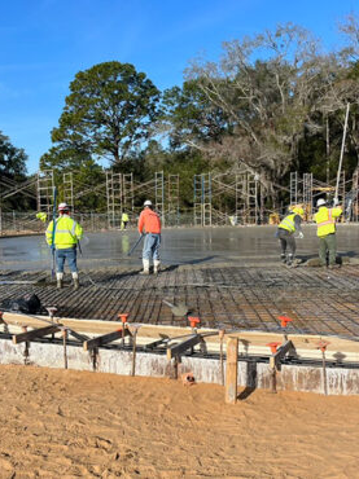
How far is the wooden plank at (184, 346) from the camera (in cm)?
455.5
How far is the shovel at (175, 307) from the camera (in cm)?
608.6
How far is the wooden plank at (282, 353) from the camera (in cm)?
430.9
